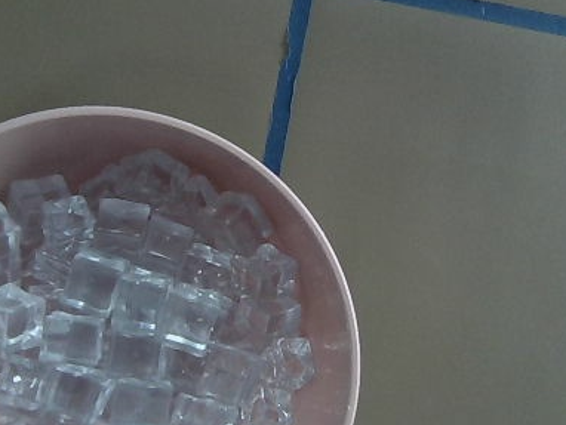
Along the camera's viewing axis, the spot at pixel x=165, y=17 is three hundred sixty-two millimetres out.
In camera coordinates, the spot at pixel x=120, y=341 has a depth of three hundred six millimetres.
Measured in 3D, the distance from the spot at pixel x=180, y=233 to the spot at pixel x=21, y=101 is one hundred twenty-one millimetres.
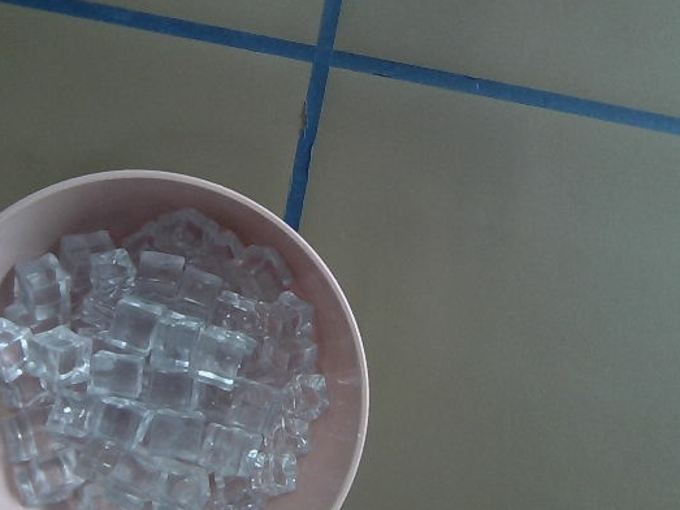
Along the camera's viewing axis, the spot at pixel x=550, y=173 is three hundred seventy-three millimetres out.
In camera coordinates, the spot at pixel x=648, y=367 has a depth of three hundred seventy-six millimetres.
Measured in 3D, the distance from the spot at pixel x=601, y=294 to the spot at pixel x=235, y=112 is two hundred forty-nine millimetres.
